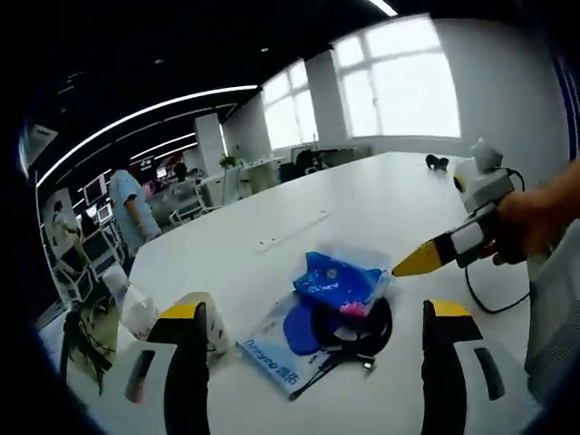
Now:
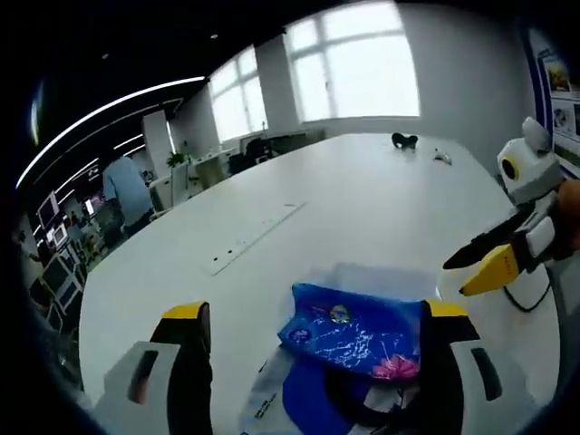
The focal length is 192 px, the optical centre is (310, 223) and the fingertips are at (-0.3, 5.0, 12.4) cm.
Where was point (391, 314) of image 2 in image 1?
[359, 276]
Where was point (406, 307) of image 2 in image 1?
[368, 273]
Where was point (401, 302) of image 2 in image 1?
[367, 269]
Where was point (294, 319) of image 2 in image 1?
[305, 275]
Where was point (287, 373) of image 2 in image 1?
[292, 307]
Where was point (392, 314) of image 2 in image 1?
[360, 276]
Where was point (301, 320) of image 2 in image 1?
[309, 276]
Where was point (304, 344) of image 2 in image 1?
[307, 289]
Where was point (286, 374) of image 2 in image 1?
[291, 307]
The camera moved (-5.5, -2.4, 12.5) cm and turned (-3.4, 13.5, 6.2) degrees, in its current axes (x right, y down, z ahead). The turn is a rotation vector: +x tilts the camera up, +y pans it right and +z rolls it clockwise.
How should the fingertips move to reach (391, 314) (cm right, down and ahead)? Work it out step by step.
Match in image 1: (359, 276)
Lens distortion: too large to triangulate
Estimated depth ~ 13.7 cm
Right of the camera ~ 6.7 cm
Down from the camera ~ 7.6 cm
Offset = (right, down, depth) - fingertips = (6.7, 7.6, 13.7) - (-0.3, 5.0, 12.4) = (7.0, 2.6, 1.3) cm
Between the fingers? no
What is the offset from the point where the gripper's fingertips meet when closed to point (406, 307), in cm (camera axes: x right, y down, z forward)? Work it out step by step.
Match in image 1: (368, 273)
Lens distortion: too large to triangulate
Estimated depth ~ 13.3 cm
Right of the camera ~ 7.9 cm
Down from the camera ~ 6.9 cm
Offset = (right, down, depth) - fingertips = (7.9, 6.9, 13.3) - (-0.3, 5.0, 12.4) = (8.2, 1.9, 0.9) cm
Between the fingers? no
